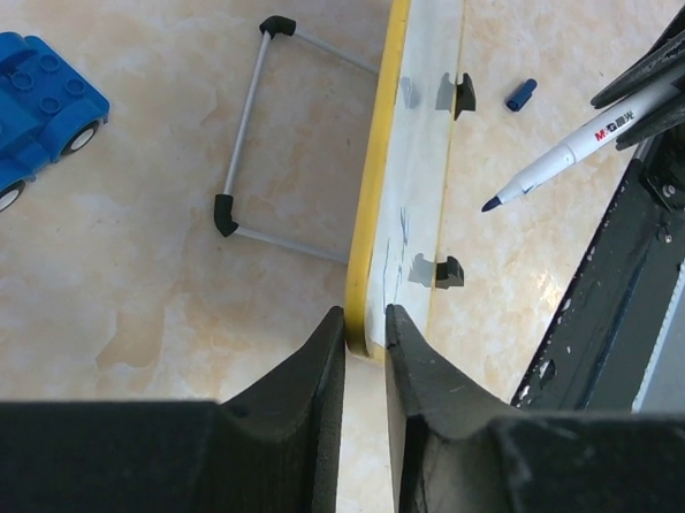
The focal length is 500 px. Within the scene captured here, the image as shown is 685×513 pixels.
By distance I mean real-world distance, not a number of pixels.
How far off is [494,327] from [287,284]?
177 mm

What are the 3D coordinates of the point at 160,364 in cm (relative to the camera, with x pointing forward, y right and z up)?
(27.8, -10.0, -5.9)

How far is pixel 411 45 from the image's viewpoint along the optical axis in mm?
165

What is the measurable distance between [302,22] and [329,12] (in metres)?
0.03

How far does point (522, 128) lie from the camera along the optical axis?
0.45 meters

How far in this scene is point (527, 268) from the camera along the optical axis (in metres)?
0.42

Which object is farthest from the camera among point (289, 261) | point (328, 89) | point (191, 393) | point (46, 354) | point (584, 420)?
point (328, 89)

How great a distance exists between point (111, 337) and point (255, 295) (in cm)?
8.2

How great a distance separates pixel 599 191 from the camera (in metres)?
0.48

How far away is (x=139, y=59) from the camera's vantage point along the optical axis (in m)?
0.30

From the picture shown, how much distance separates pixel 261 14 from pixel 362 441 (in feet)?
0.97

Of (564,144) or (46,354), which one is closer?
(564,144)

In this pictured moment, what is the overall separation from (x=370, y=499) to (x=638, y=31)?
0.59m

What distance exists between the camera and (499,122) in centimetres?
43.2

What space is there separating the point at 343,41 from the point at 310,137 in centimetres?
8.6

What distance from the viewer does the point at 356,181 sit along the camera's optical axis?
352mm

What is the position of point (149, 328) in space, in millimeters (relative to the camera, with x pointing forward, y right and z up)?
(279, -106, -40)

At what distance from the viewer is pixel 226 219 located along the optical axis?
0.988ft

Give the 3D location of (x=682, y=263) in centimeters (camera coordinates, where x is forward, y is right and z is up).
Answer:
(51.9, 36.9, -0.8)

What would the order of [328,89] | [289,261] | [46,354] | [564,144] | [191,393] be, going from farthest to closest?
[328,89] → [289,261] → [191,393] → [46,354] → [564,144]

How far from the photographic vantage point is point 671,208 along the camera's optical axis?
524 mm

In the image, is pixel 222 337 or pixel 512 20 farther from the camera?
pixel 512 20

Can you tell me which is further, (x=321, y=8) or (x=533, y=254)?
(x=533, y=254)
